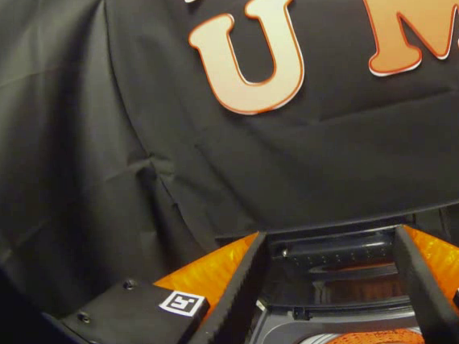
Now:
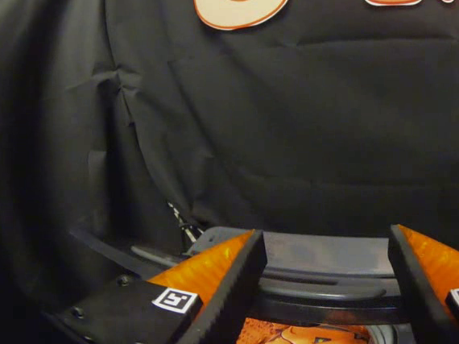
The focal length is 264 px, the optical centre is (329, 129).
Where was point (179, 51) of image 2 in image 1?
[205, 134]
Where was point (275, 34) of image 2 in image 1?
[298, 114]
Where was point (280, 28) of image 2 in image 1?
[301, 108]
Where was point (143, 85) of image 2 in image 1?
[178, 170]
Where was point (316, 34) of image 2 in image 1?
[335, 108]
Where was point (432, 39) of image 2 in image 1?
[436, 96]
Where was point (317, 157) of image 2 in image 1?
[357, 211]
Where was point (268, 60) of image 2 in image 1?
[296, 135]
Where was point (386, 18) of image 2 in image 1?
[393, 85]
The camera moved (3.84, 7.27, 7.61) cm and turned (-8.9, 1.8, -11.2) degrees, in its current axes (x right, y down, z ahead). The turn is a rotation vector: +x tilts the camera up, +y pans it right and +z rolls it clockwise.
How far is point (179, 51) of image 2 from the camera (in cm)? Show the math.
Same point in image 1: (205, 134)
Lens distortion: too large to triangulate
Estimated depth ≈ 57.3 cm
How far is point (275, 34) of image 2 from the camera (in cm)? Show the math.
Same point in image 1: (298, 114)
Lens distortion: too large to triangulate
Estimated depth ≈ 50.2 cm
